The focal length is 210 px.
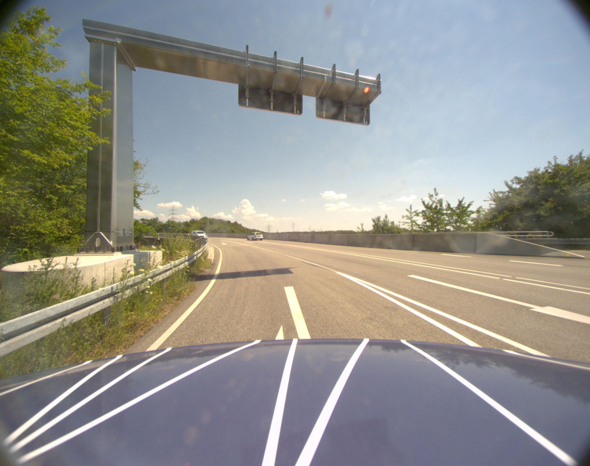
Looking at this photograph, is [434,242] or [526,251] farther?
[434,242]

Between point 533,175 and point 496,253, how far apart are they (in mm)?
11001

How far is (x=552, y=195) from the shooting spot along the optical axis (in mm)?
14012

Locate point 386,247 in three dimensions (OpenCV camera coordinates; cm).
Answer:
(728, 119, 1655)

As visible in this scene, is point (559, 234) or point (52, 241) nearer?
point (52, 241)

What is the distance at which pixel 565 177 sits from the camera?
14.1 metres

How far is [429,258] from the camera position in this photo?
11.2 meters

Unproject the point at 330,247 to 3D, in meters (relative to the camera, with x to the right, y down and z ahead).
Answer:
(3.52, 1.40, 20.48)

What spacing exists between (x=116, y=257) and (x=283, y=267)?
19.7 feet

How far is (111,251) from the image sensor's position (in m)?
6.42

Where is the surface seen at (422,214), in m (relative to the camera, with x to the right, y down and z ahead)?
(11.91, -1.67, 19.47)

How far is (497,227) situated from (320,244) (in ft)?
54.0

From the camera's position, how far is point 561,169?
14.5m

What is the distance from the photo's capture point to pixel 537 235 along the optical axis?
1310 cm

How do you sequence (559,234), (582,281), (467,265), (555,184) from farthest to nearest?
1. (555,184)
2. (559,234)
3. (467,265)
4. (582,281)

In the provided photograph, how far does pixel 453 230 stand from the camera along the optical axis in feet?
60.8

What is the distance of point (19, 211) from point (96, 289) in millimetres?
6629

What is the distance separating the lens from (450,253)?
12.6m

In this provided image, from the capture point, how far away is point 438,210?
17675 millimetres

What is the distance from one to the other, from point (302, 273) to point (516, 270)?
779 cm

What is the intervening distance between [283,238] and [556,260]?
30245 millimetres

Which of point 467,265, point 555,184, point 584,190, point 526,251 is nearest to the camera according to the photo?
point 467,265

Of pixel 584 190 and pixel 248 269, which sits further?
pixel 584 190
